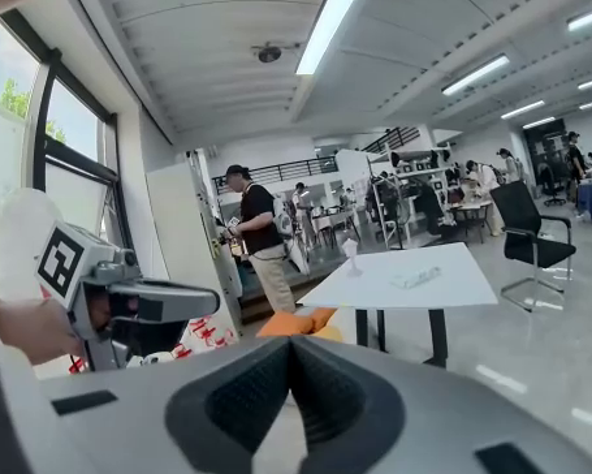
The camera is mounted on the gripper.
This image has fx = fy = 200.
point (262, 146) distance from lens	5.21 metres
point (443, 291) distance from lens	0.58 metres
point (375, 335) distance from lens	1.32 metres
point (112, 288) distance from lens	0.14 metres
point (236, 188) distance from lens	1.96 metres
